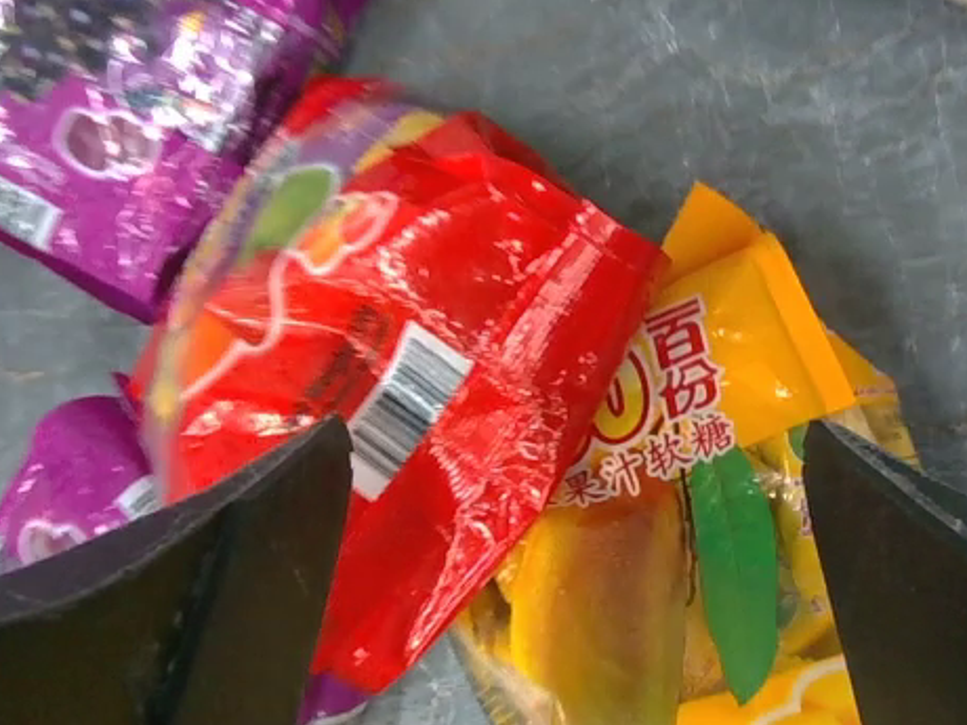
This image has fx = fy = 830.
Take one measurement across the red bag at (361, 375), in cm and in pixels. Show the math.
Real span ≈ 9.9 cm
Opposite edges: (207, 300), (562, 474)
Span in the image = √((562 - 207)² + (474 - 300)²) = 395 px
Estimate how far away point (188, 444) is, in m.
0.202
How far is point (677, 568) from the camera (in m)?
0.190
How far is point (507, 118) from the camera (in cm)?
29.8
